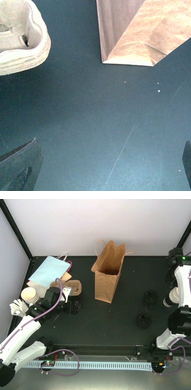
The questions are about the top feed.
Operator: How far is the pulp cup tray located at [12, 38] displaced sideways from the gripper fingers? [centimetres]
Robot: About 15.5 centimetres left.
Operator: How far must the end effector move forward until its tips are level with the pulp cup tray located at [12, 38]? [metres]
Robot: The pulp cup tray located at [12, 38] is 0.176 metres ahead.
